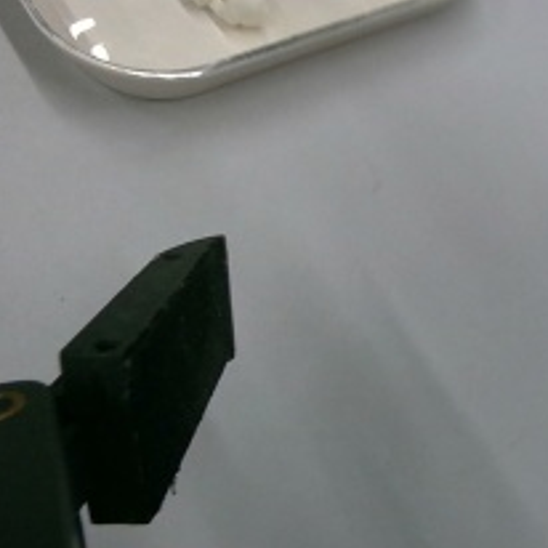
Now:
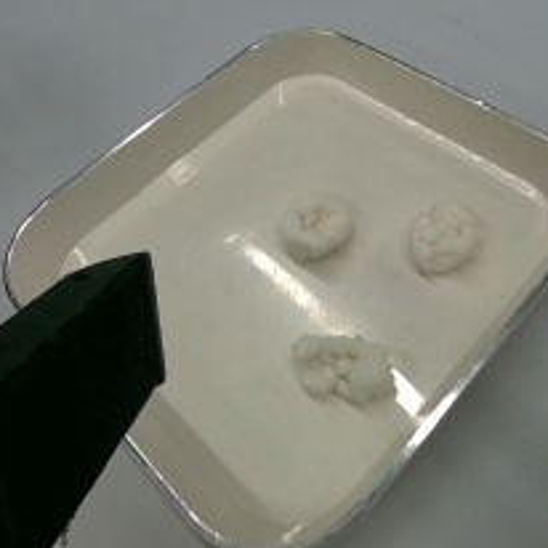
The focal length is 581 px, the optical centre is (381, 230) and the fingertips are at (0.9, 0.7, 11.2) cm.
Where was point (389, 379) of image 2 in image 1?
[262, 14]
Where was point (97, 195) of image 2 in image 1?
out of view
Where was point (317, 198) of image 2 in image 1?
out of view
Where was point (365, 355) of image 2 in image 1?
out of view
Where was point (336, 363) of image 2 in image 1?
out of view
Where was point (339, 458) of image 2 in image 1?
[189, 56]
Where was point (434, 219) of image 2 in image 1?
out of view
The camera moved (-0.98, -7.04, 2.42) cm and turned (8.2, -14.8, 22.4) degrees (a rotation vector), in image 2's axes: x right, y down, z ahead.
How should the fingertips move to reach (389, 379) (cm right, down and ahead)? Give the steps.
Same point in image 1: (262, 14)
Lens distortion: small
Corrected for the turn = (262, 14) rotated by (-8.2, 14.8, -22.4) degrees = (359, 137)
Shift in y = 137 - 379 = -242 px
Pixels from centre = 137 - 230 = -93 px
Depth = (focal length · move down - pixels from centre · move ahead) / shift = (581 · (-7.04) - (-93) · 2.42) / (-242) = (-4090.24 - (-225.06)) / (-242) = -3865.18 / (-242) = 16.0 cm
Right of the camera = (x - centre x) · depth / focal length = (389 - 381) · 16.0 / 581 = 0.2 cm
Down from the camera = (y - centre y) · depth / focal length = (379 - 230) · 16.0 / 581 = 4.1 cm
From the fingertips = (right, down, depth) - fingertips = (0.2, 4.1, 16.0) - (0.9, 0.7, 11.2) = (-0.7, 3.4, 4.8) cm
Between the fingers? no
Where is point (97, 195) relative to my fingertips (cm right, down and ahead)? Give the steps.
Same point in image 1: out of view, so can't triangulate
Depth ≈ 20.7 cm
Right of the camera = (x - centre x) · depth / focal length = (97 - 381) · 20.7 / 581 = -10.1 cm
Down from the camera = (y - centre y) · depth / focal length = (195 - 230) · 20.7 / 581 = -1.2 cm
From the fingertips = (right, down, depth) - fingertips = (-10.1, -1.2, 20.7) - (0.9, 0.7, 11.2) = (-11.0, -1.9, 9.5) cm
Between the fingers? no
